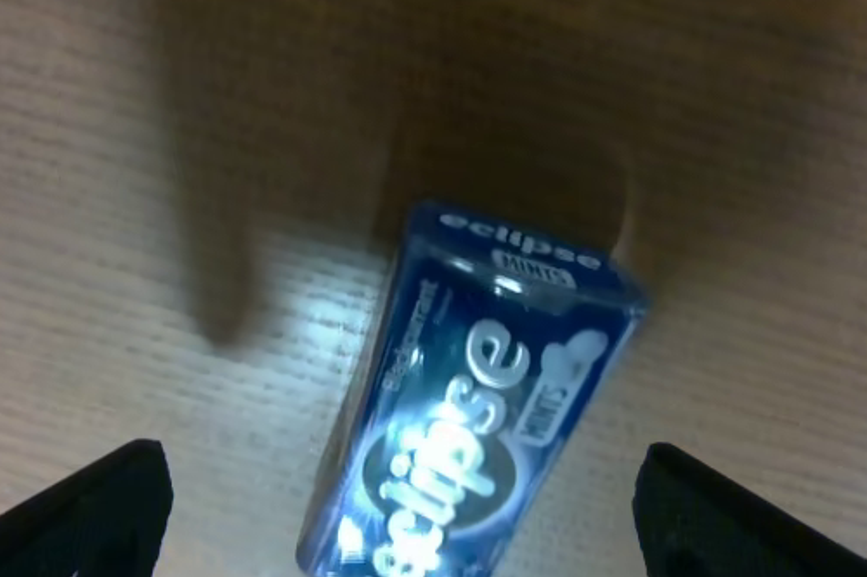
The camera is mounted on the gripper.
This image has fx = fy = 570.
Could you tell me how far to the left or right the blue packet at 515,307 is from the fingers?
19 mm right
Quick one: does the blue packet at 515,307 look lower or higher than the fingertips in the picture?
higher
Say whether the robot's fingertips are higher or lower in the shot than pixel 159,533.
higher
